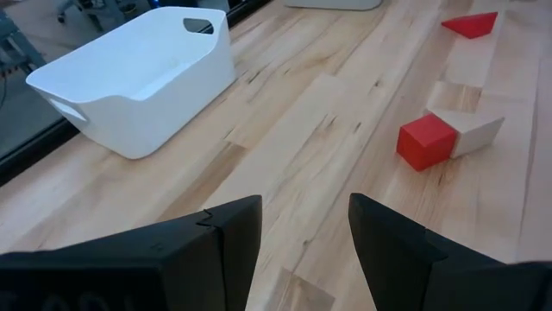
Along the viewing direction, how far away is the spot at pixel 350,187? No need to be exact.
23 cm

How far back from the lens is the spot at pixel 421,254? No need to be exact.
6 cm

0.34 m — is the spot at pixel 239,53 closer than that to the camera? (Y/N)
N

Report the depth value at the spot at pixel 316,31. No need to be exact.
45 cm

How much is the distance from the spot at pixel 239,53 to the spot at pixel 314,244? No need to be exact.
34 cm

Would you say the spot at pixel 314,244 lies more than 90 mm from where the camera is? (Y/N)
Y

